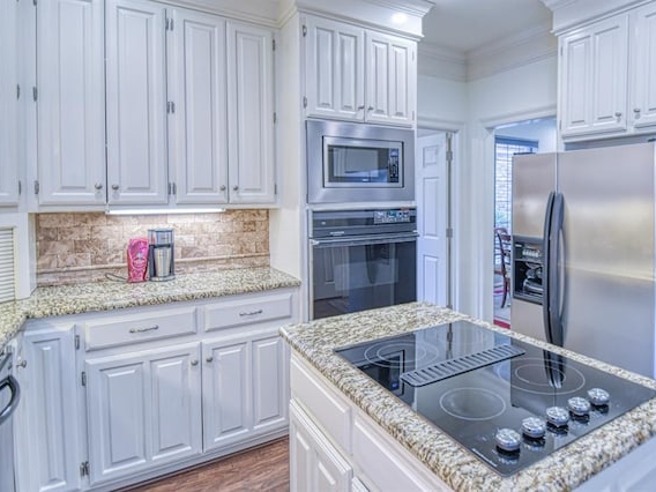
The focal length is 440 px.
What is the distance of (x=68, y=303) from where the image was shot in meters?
2.17

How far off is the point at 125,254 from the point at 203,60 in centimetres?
126

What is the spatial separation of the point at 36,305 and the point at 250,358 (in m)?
1.07

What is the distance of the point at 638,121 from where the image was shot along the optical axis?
2484mm

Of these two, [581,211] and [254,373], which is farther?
[254,373]

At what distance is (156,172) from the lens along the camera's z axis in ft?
8.33

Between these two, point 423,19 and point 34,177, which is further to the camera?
point 423,19

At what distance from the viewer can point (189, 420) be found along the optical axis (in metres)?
2.38

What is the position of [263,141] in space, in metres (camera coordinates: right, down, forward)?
(-0.40, -0.66, 2.83)

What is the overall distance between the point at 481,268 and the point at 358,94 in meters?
2.10

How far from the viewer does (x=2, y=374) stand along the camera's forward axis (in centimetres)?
170

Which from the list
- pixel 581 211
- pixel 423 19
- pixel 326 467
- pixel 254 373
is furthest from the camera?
pixel 423 19

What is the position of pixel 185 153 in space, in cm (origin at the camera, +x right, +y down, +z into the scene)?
(-83, -54, 261)

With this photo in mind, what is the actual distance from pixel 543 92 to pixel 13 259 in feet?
12.0

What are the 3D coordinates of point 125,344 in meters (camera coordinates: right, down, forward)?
(-1.00, 0.49, 2.23)

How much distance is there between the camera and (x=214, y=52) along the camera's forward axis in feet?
8.68

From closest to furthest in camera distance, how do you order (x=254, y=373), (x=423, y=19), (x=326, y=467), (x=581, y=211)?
(x=326, y=467), (x=581, y=211), (x=254, y=373), (x=423, y=19)

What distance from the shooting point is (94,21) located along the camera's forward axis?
2355 mm

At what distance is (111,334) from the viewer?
2.19 metres

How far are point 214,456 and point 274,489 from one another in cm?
44

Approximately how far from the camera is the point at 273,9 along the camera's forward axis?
109 inches

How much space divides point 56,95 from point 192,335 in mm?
1404
